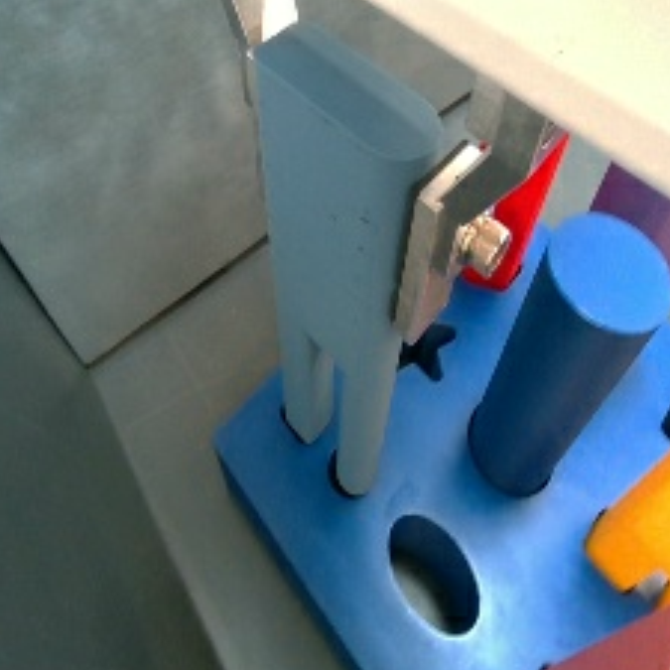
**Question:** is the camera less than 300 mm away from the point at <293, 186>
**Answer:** yep

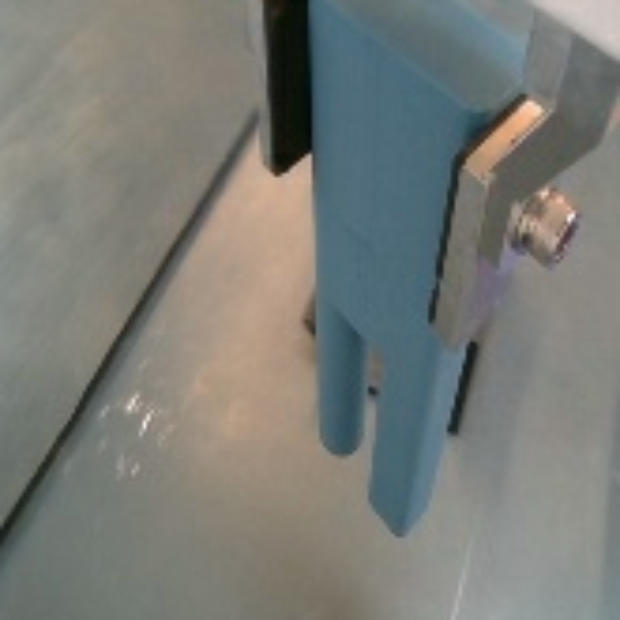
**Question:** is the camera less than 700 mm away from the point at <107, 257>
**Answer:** yep

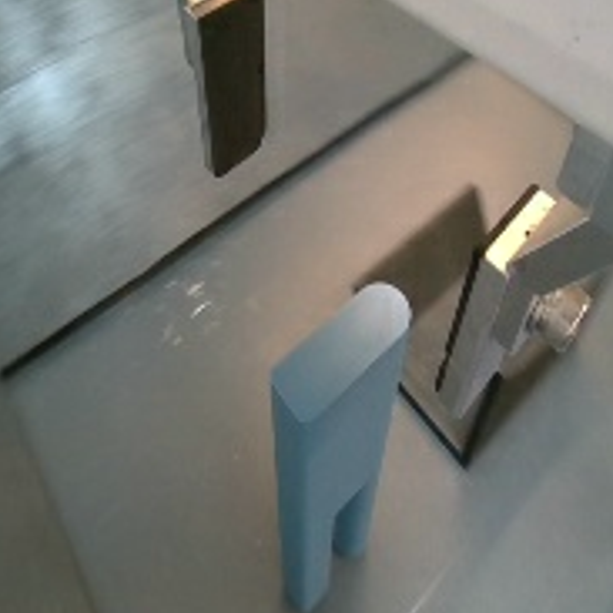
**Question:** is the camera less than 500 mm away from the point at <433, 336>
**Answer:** yep

